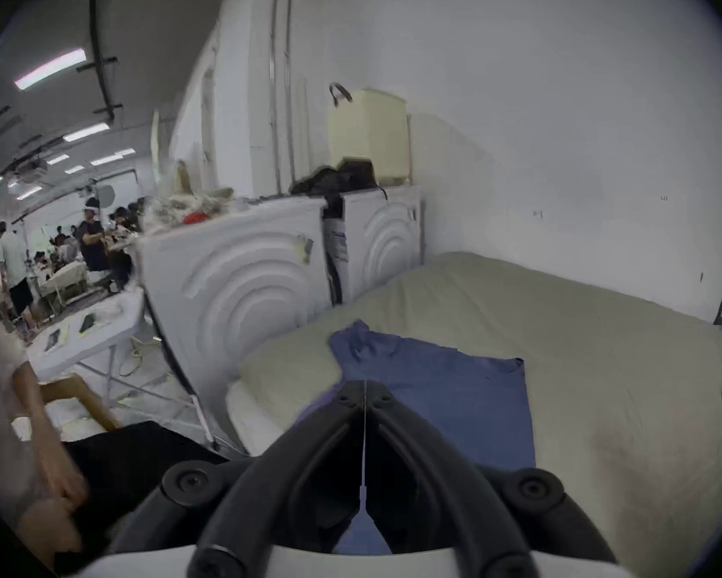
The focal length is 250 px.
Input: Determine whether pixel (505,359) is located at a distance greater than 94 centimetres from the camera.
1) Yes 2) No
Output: 2) No
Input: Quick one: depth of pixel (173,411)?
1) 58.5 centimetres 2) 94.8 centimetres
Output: 2) 94.8 centimetres
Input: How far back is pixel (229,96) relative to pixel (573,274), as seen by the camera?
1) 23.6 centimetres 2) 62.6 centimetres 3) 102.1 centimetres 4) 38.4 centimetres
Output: 4) 38.4 centimetres
